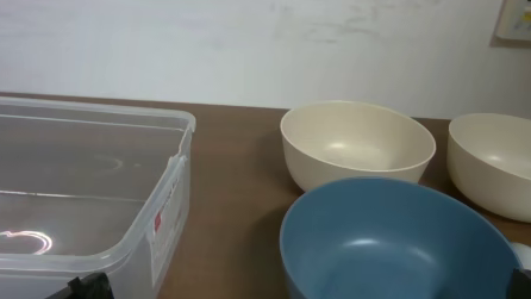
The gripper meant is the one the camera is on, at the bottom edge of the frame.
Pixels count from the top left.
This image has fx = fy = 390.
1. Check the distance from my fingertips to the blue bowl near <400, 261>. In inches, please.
About 10.2 inches from the blue bowl near <400, 261>.
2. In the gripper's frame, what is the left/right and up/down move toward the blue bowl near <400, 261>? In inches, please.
The gripper should go 3.3 inches right and 6.0 inches down.
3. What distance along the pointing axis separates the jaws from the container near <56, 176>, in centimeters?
It's 25.4 centimeters.
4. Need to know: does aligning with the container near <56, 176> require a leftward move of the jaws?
Yes
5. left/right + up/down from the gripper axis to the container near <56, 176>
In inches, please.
The sideways and vertical offset from the gripper's axis to the container near <56, 176> is 9.3 inches left and 4.1 inches down.
